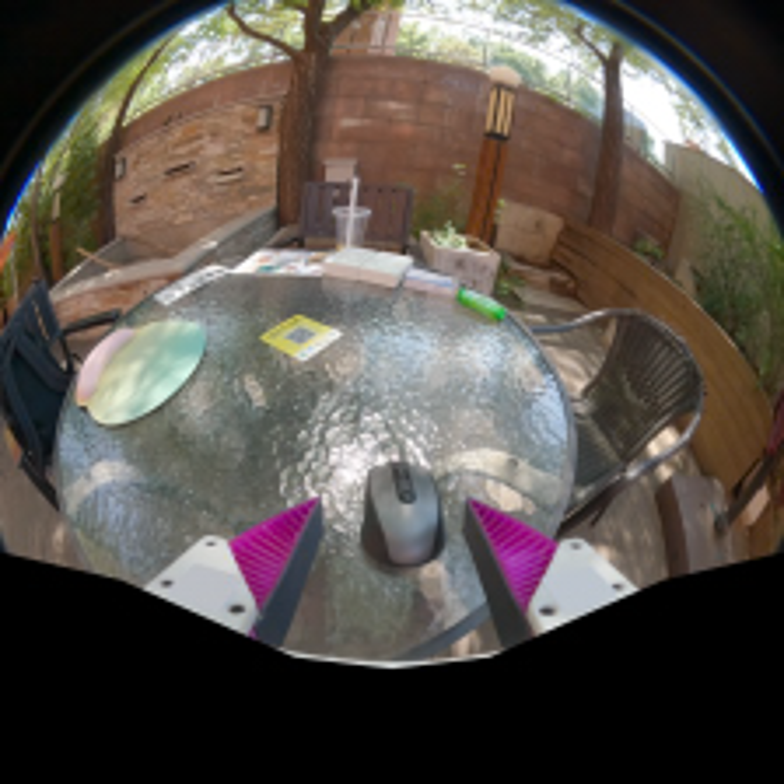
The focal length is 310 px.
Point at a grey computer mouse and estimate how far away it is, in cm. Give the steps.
Location: (404, 512)
Opposite edges: (365, 514), (439, 514)
Apparent span = 439 − 365 = 74 px
Physical span ≈ 5.2 cm
Distance = focal length × physical span ÷ apparent span = 310 × 5.2 ÷ 74 = 21.8 cm
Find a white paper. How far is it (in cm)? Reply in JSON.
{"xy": [365, 267], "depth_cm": 54.9}
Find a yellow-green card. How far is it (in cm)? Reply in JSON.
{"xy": [302, 337], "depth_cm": 40.3}
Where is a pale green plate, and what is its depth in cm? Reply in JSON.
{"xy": [145, 369], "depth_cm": 31.6}
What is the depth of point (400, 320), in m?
0.464
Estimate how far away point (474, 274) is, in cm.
173.4
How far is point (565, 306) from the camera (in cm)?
263.1
